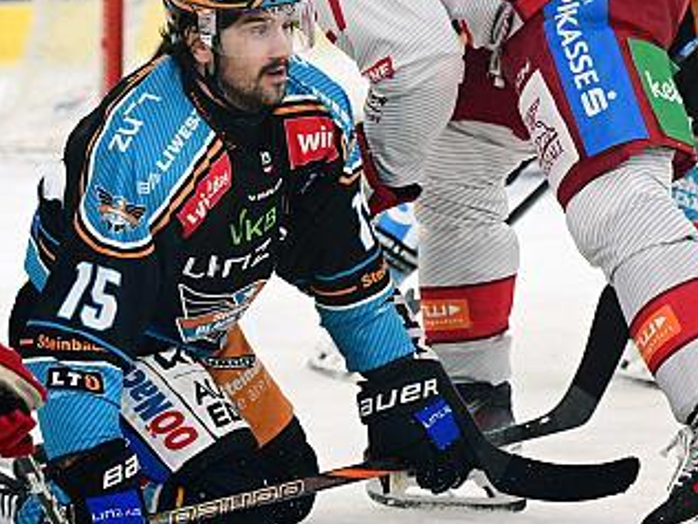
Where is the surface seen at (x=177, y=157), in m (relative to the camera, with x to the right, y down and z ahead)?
(-0.21, -0.13, 6.70)

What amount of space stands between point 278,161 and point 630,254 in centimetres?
46

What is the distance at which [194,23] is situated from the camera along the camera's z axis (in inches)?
265

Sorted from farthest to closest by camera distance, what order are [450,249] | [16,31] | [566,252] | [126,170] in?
[16,31]
[566,252]
[450,249]
[126,170]

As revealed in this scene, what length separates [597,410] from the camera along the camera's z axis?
8711 mm

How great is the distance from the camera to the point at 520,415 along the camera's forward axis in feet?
28.7

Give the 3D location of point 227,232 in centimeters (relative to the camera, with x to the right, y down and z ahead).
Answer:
(-15, -4, 685)

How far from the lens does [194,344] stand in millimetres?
7231

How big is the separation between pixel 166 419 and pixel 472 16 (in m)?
0.87

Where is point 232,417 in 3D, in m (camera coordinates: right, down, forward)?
(-0.15, 0.20, 7.10)

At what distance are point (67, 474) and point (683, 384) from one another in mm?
816

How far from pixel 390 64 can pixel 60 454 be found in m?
0.85

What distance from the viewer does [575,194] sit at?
712 cm

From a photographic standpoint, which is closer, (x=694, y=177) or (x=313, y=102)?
(x=313, y=102)

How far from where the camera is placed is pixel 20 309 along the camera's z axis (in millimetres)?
7057

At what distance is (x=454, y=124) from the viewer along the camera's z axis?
8.17 m

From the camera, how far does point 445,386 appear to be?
7012mm

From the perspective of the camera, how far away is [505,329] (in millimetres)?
8161

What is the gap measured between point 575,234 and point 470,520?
50cm

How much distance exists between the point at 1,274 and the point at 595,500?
12.4 feet

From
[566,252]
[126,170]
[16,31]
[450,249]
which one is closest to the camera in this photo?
[126,170]

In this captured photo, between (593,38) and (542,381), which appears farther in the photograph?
(542,381)

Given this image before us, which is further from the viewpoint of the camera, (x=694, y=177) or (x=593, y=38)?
(x=694, y=177)
